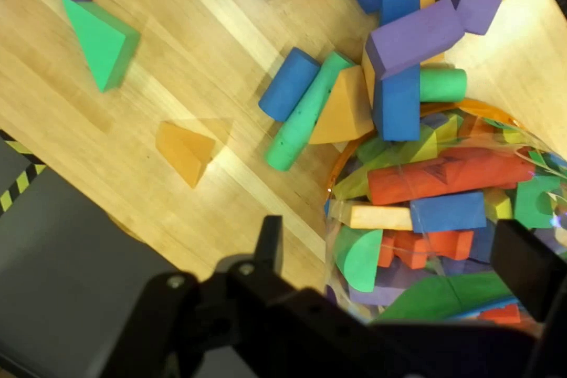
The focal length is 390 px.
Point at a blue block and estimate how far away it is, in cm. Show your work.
Location: (300, 67)
Endpoints: (269, 115), (308, 55)
Size in pixels = sqrt((308 - 269)^2 + (115 - 55)^2) = 72 px
Physical size: about 7.9 cm
Depth = focal length * physical size / size in pixels = 390 * 7.9 / 72 = 42.8 cm
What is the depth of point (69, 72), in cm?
46.0
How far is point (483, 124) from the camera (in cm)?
40.9
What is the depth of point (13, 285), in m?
1.851
